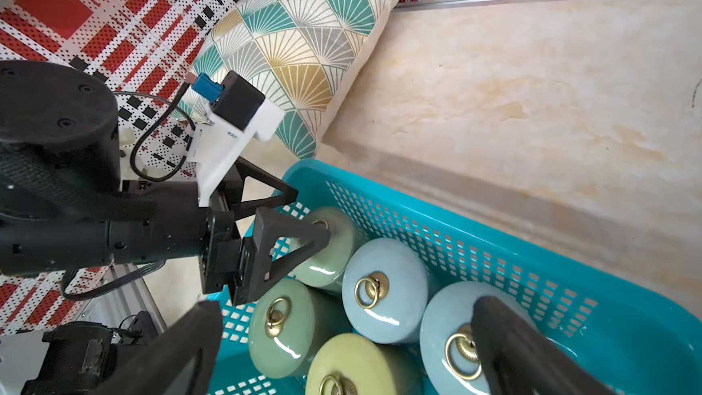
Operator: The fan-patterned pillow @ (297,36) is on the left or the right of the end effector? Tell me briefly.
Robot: Should be left.
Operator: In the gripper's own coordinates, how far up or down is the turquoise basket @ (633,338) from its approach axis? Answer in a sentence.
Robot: Go 7.6 cm down.
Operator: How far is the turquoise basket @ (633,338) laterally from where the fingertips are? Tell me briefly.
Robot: 17.8 cm to the right, more or less.
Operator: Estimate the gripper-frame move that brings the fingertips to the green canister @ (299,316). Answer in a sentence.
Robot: It's 4.4 cm to the left, 15.0 cm down and 11.0 cm forward in the gripper's frame.
